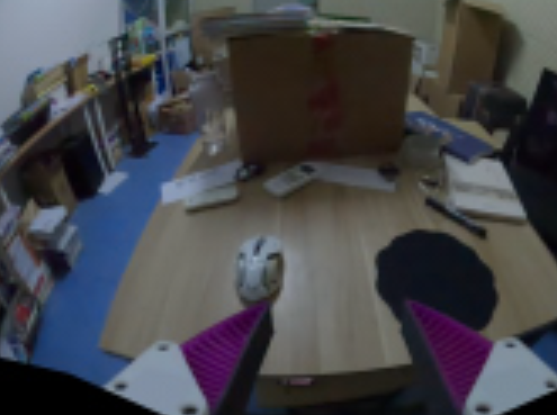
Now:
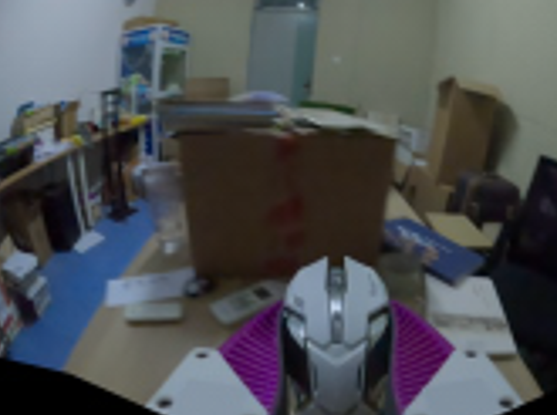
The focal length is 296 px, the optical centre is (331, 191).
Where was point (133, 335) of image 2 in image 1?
[193, 221]
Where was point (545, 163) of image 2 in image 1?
[548, 75]
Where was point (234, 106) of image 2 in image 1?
[270, 16]
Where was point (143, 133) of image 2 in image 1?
[154, 70]
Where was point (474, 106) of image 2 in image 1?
[480, 21]
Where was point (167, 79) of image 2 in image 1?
[171, 17]
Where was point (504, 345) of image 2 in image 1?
[515, 211]
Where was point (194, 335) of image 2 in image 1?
[251, 209]
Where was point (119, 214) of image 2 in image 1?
[140, 150]
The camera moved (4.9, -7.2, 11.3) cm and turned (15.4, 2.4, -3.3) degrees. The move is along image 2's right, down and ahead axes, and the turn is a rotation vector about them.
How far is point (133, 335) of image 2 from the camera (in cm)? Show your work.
Same point in image 1: (193, 221)
Lens distortion: too large to triangulate
Depth by eye ≈ 38.0 cm
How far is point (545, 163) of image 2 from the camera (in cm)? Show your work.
Same point in image 1: (548, 75)
Lens distortion: too large to triangulate
Depth by eye ≈ 116.4 cm
